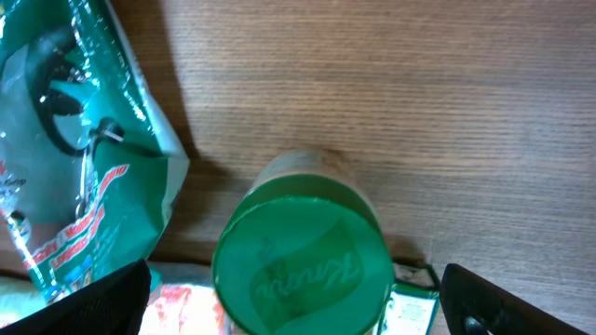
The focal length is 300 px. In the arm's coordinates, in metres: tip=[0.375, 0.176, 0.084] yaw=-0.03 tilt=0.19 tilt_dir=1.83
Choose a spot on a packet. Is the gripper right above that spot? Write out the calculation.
Packet: at (94, 161)
Spot straight below the gripper: (297, 256)
Gap right in the picture ≈ -0.120 m
Gap up in the picture ≈ 0.018 m
Picture right, in the arm's axes = (cos(yaw), sin(yaw)) = (cos(-0.03), sin(-0.03)) = (1.000, -0.030)
Picture up, in the arm's axes = (-sin(yaw), cos(yaw)) = (0.030, 1.000)
Move = gap right × picture right + gap up × picture up = -0.120 × (1.000, -0.030) + 0.018 × (0.030, 1.000) = (-0.119, 0.022) m
Goal = tip + move = (0.375, 0.176) + (-0.119, 0.022) = (0.256, 0.198) m
Length of the move = √((-0.119)² + 0.022²) = 0.121 m
Lined up (within 0.02 m)? 0.121 ≥ 0.02, so no
